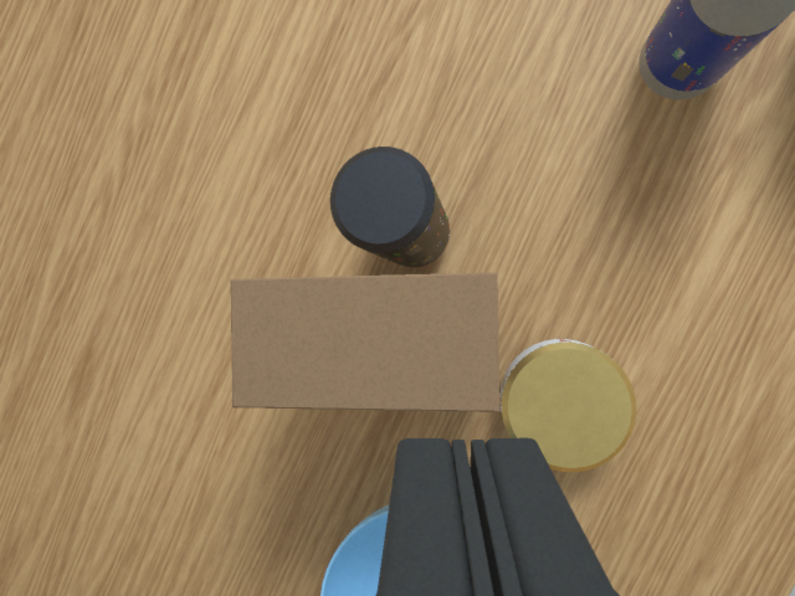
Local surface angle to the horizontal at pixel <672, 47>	90 degrees
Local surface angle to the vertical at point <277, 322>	90 degrees
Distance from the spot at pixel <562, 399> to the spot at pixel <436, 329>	6 inches
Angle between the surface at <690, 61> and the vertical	0 degrees
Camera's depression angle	81 degrees
